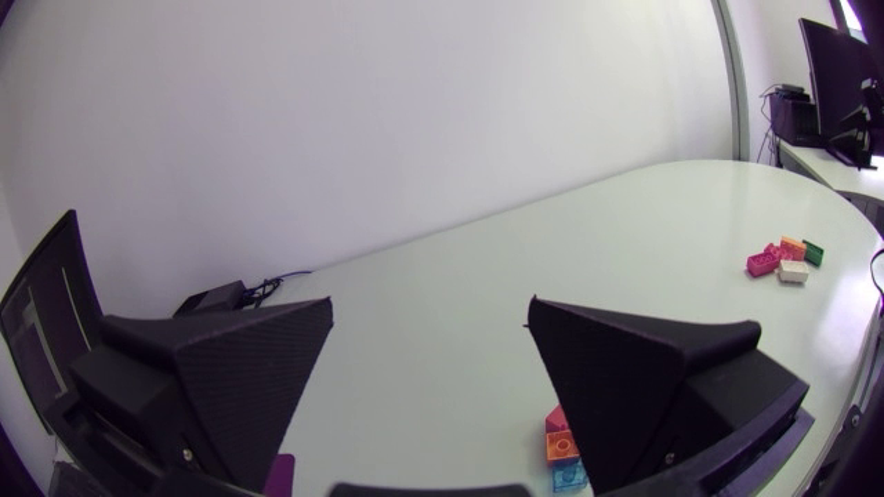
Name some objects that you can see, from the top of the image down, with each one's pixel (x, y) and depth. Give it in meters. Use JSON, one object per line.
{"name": "red toy block", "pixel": [555, 421], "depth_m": 0.239}
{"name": "red toy block", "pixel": [561, 447], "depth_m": 0.220}

